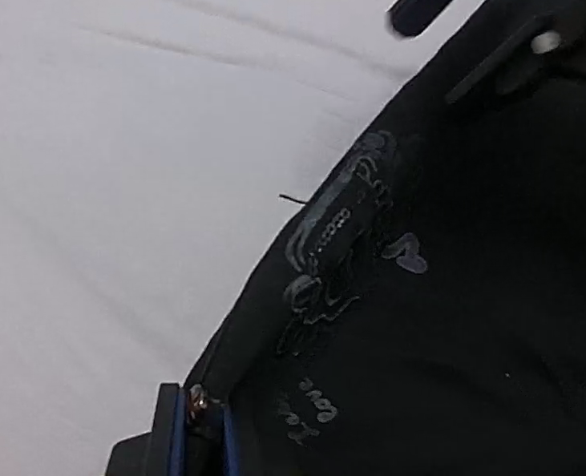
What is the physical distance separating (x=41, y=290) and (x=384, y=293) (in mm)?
169

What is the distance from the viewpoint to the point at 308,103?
0.913 feet

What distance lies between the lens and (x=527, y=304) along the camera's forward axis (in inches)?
6.88

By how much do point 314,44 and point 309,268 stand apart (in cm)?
20.9

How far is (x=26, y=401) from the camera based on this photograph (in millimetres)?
195

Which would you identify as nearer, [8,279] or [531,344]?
[531,344]

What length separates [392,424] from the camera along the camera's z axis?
0.501ft

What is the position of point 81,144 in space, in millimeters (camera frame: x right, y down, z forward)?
(-128, -59, 280)

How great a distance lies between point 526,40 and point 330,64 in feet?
0.47

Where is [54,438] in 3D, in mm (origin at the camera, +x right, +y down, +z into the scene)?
(-102, 89, 186)

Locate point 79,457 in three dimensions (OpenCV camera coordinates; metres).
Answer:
(-0.088, 0.094, 0.181)

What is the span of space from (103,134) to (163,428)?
0.774 ft

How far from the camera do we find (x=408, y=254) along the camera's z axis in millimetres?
179

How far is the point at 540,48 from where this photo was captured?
16.9 centimetres

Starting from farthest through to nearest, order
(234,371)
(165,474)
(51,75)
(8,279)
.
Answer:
(51,75) > (8,279) > (234,371) > (165,474)

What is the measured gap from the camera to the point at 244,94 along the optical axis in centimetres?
28.7

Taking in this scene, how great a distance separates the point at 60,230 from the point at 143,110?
9.4 cm

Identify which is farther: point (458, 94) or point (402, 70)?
point (402, 70)

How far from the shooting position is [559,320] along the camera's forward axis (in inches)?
6.75

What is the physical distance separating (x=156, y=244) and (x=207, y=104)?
0.10 metres

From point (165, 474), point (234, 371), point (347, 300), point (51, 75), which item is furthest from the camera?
point (51, 75)

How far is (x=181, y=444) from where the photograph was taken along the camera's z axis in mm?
87
